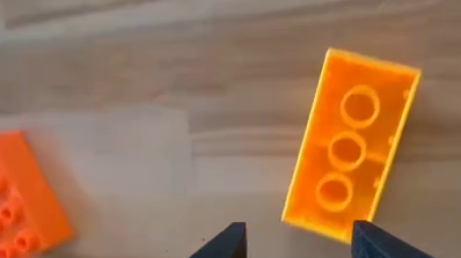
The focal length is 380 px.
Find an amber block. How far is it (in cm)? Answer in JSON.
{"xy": [350, 146], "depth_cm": 13.6}
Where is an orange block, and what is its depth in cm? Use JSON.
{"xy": [9, 194], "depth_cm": 18.7}
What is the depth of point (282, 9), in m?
0.15
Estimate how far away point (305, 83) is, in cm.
15.7
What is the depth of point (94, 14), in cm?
17.8
